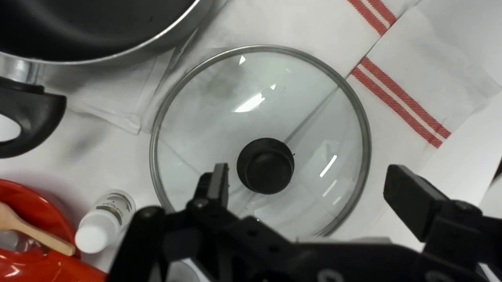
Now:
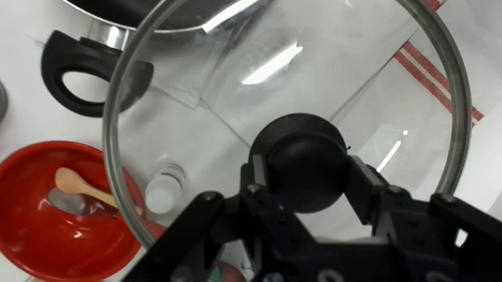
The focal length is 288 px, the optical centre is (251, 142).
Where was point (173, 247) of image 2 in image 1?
on the gripper
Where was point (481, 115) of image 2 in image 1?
[449, 132]
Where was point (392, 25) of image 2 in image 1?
[346, 40]
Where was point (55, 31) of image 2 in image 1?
out of view
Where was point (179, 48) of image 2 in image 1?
[115, 71]
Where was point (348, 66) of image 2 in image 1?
[301, 85]
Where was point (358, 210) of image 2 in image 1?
on the gripper
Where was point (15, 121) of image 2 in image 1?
out of view
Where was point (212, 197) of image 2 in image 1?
on the gripper
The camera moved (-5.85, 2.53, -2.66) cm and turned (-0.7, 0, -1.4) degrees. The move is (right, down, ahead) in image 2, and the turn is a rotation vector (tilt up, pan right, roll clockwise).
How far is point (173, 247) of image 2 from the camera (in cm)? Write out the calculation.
Match in image 1: it moves with the camera, so can't triangulate
Depth ≈ 9.1 cm
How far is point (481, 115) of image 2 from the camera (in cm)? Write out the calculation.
Match in image 1: (449, 132)
Lens distortion: small
With the camera's turn undone = (449, 132) rotated by (0.7, 0, 1.4) degrees = (449, 133)
Parallax in x = 449 - 481 = -32 px
Pixels from centre = 449 - 251 = 198 px
Depth = (focal length × move right - pixels from centre × move ahead) / parallax = (288 × (-5.85) - 198 × (-2.66)) / (-32) = (-1684.8 - (-526.68)) / (-32) = -1158.12 / (-32) = 36.2 cm
